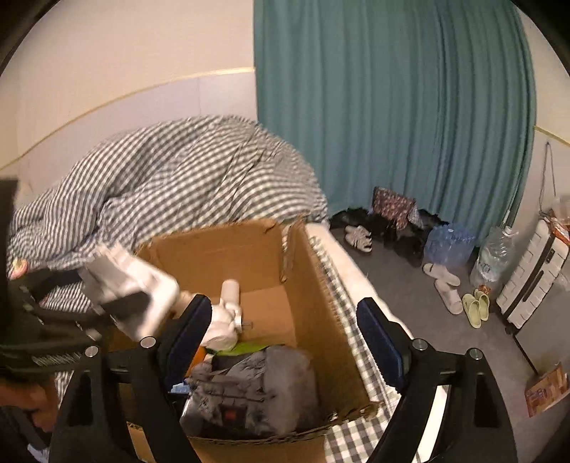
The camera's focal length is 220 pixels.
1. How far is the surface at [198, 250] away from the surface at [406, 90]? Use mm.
1856 mm
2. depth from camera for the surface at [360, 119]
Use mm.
1365 mm
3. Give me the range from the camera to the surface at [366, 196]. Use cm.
176.5 cm
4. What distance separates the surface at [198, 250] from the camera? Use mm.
334 mm
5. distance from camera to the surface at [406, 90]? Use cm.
124.4 cm
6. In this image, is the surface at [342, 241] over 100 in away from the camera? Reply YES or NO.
NO
